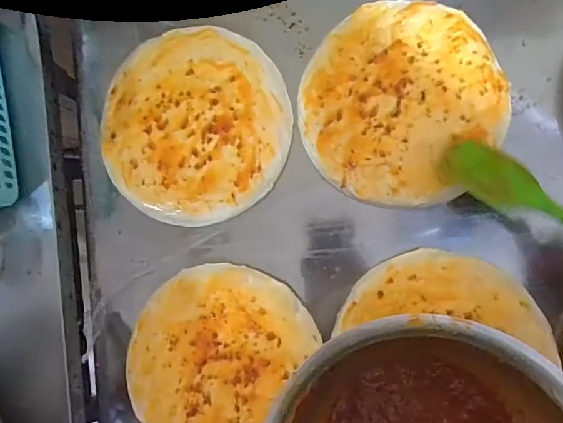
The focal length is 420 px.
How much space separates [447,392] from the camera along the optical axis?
11.47 inches

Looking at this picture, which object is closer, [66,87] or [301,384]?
[301,384]

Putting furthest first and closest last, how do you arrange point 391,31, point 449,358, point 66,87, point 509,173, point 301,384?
point 66,87, point 391,31, point 509,173, point 449,358, point 301,384

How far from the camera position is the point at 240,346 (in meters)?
0.420

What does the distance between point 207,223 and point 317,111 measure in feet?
0.527

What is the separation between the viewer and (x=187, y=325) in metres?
0.426

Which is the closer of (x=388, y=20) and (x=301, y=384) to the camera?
(x=301, y=384)

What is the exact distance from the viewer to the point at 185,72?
0.437 m

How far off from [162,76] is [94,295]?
248 mm

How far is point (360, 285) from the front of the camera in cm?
41.8

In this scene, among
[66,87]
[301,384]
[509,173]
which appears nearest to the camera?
[301,384]

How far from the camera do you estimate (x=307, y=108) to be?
433mm

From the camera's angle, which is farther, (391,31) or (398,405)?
(391,31)

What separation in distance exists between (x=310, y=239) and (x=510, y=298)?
46.1cm

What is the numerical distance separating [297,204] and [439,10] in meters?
0.459

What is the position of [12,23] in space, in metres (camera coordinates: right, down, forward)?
(-0.294, -0.205, 0.453)

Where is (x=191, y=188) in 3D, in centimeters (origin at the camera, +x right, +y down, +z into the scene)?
(-9.3, -2.4, 43.2)

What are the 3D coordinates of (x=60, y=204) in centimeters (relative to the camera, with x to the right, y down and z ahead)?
(-23.4, -0.8, 43.9)

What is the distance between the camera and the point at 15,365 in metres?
0.448

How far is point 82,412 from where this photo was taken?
435mm

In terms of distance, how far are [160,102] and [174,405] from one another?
1.020ft

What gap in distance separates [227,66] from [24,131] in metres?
0.230

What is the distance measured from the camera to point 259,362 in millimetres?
415
